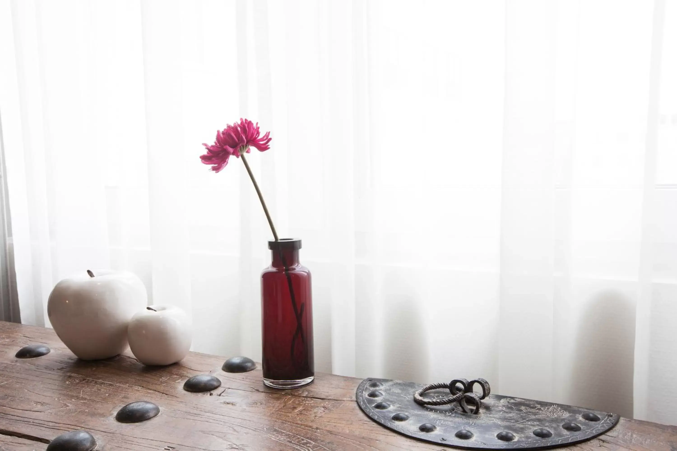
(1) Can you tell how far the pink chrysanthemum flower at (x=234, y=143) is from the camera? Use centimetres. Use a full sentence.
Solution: The estimated depth of the pink chrysanthemum flower at (x=234, y=143) from the camera is 84.9 centimetres.
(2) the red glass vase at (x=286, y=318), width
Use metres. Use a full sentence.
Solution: From the image, the width of the red glass vase at (x=286, y=318) is estimated at 0.057 metres.
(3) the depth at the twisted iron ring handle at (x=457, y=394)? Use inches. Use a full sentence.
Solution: The twisted iron ring handle at (x=457, y=394) lies at roughly 32.0 inches from the camera.
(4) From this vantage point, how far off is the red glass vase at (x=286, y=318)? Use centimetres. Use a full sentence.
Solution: Looking through the camera, the red glass vase at (x=286, y=318) is about 86.8 centimetres away.
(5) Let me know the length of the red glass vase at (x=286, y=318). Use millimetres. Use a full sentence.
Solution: The span of the red glass vase at (x=286, y=318) along its longest direction is 170 millimetres.
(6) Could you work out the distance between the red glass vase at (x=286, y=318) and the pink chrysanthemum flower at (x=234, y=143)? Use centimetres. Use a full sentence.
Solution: The segment joining the red glass vase at (x=286, y=318) and the pink chrysanthemum flower at (x=234, y=143) has a length of 20.6 centimetres.
